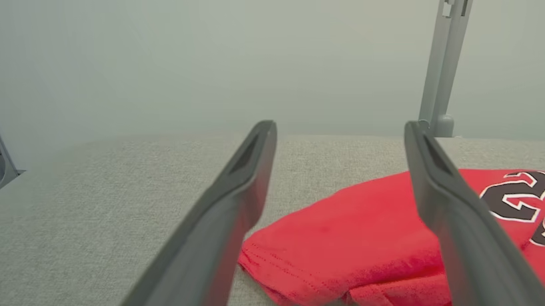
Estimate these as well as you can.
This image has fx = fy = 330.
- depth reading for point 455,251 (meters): 0.067
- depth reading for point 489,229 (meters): 0.063
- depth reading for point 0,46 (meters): 0.700
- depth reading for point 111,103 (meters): 0.743
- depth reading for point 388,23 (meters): 0.571
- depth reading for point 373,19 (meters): 0.571
